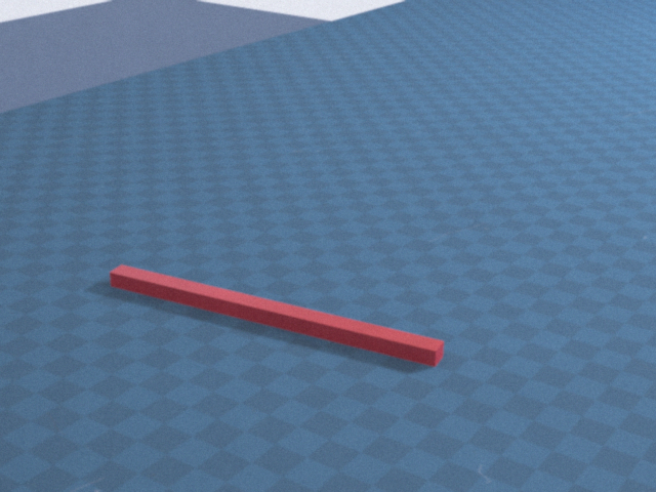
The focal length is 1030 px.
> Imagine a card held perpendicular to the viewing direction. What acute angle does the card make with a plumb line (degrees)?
roughly 24°
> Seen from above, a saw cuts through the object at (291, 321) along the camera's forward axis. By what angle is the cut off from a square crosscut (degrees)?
roughly 26°
